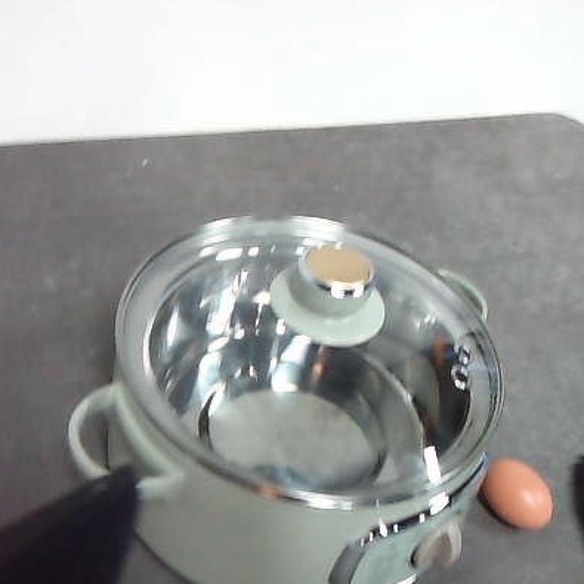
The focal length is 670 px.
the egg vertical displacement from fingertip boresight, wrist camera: 207 millimetres down
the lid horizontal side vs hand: left
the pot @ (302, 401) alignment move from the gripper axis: 42 millimetres left / 151 millimetres down
